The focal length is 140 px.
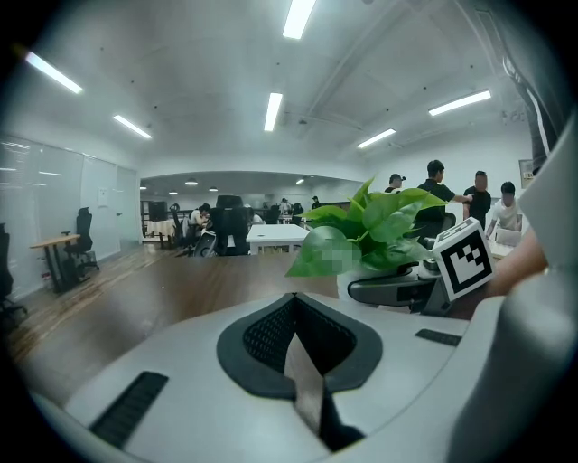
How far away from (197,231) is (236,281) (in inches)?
95.02

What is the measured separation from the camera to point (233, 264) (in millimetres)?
567

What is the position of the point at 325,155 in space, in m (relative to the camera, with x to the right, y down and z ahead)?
(1.169, -2.413, 4.080)

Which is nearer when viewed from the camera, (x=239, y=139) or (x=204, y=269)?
(x=204, y=269)

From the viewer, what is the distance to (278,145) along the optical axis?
363.1 centimetres

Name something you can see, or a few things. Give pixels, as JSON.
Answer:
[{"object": "plant", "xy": [380, 226]}]

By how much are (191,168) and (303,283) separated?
4.345 metres

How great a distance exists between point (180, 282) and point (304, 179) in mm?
5067

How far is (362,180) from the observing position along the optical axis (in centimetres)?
459.6

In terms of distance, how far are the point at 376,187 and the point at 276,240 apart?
4.673 m

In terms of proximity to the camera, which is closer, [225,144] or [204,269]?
[204,269]

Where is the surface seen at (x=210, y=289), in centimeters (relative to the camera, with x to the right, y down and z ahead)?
(-24.1, 18.7, 36.0)

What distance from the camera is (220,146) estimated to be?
322.1 centimetres

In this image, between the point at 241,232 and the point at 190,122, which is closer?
the point at 241,232

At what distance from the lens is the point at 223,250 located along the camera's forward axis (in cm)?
168.3

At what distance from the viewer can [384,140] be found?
10.439 feet

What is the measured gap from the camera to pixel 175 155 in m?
2.923

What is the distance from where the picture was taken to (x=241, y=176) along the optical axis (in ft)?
14.545
